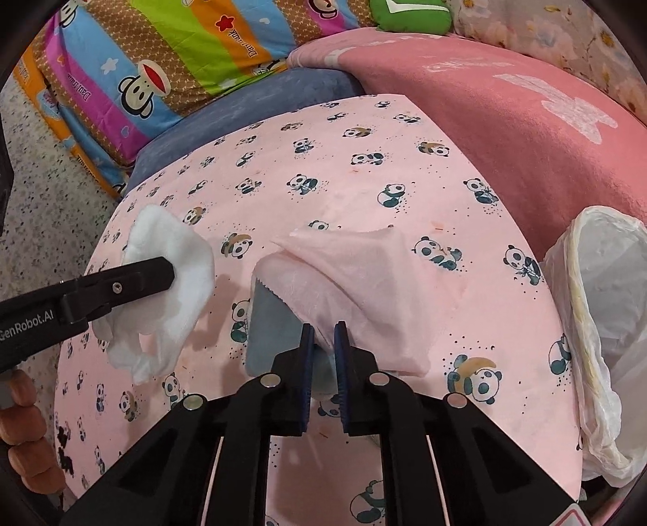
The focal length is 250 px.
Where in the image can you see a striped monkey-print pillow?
(170, 56)

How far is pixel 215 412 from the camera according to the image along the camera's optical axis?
0.217ft

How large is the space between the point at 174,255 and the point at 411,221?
0.17 meters

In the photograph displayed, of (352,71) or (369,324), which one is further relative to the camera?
(352,71)

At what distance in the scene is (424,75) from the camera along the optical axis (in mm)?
308

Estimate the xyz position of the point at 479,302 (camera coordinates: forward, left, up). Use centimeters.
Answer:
(13.9, -10.0, -1.9)

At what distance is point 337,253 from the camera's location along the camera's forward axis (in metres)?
0.15

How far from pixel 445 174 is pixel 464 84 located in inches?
8.65

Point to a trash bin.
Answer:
[598,307]

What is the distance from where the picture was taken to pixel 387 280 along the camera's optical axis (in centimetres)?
13.5

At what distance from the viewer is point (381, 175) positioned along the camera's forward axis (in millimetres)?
224

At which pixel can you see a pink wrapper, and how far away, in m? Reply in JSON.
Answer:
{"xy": [364, 278], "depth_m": 0.137}

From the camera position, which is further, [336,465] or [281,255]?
[281,255]

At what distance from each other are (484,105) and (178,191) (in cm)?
47.5

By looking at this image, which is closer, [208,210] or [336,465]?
[336,465]

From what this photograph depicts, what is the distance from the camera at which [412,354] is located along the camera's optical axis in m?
0.12

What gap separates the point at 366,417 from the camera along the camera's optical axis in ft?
0.21

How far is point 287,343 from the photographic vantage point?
13.2 centimetres

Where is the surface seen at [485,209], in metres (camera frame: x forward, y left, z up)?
(0.174, -0.134, 0.053)

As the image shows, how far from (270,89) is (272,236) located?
639 mm
